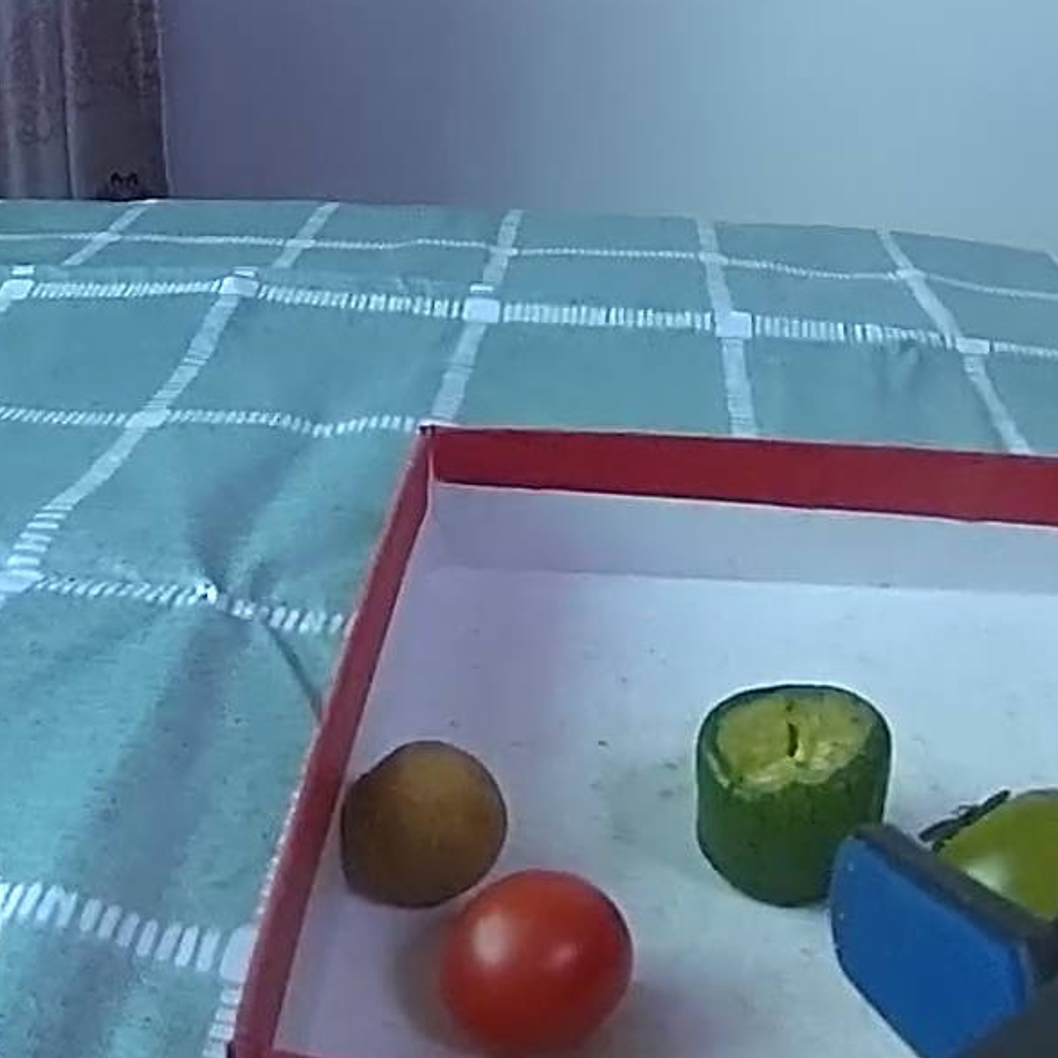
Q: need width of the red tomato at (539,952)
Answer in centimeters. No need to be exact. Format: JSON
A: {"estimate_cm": 3}
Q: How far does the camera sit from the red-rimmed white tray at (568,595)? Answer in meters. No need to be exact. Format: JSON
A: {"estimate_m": 0.31}
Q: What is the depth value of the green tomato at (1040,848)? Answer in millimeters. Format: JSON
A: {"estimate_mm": 180}
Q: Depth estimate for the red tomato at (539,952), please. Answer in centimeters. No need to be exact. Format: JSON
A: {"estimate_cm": 18}
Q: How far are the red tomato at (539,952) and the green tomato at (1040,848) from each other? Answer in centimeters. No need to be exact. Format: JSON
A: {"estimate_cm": 8}
